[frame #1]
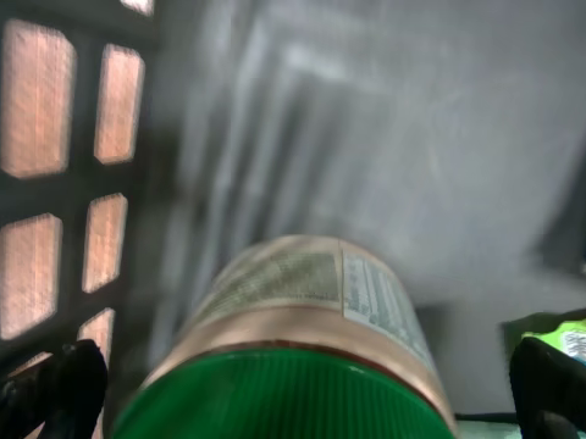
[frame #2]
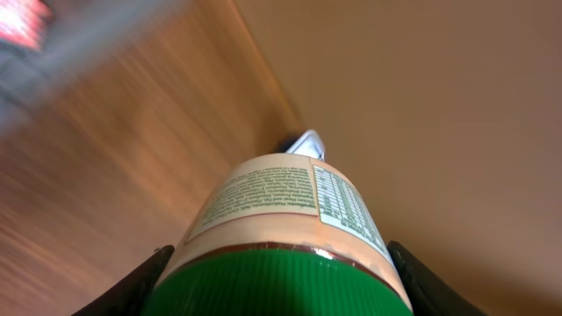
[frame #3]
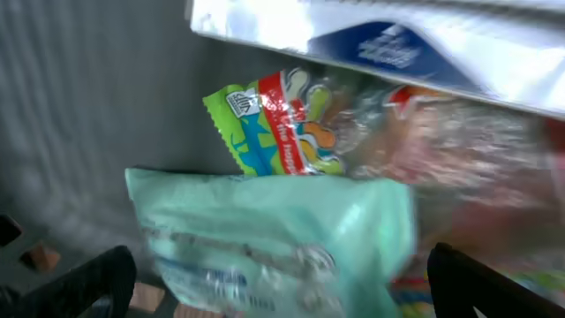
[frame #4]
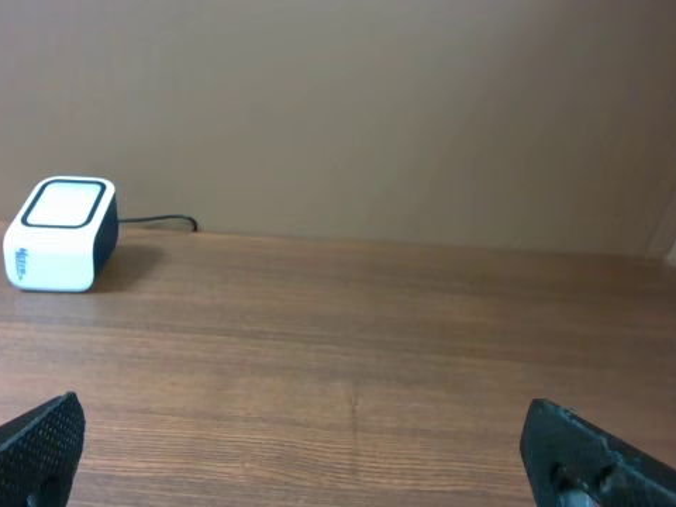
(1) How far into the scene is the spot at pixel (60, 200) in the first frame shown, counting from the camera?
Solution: 8.4 cm
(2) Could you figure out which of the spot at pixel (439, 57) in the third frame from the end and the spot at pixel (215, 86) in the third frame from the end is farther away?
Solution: the spot at pixel (215, 86) in the third frame from the end
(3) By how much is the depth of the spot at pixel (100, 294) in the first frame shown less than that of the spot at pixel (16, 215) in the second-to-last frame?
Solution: 5.3 cm
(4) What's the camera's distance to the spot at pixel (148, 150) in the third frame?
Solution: 14.1 cm
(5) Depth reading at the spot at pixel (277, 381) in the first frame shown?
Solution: 6.0 cm
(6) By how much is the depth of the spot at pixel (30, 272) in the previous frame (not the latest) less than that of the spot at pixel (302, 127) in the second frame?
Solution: 58.8 cm
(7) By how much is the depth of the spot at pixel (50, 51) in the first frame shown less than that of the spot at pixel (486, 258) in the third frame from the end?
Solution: 70.3 cm
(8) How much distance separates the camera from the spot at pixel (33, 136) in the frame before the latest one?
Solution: 15.3 cm
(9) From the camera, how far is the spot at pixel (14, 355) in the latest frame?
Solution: 35.8 cm
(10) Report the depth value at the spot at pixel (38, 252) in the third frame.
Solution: 16.2 cm
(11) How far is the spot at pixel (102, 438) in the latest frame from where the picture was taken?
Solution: 29.6 cm
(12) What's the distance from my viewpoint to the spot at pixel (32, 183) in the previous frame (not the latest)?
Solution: 16.7 cm
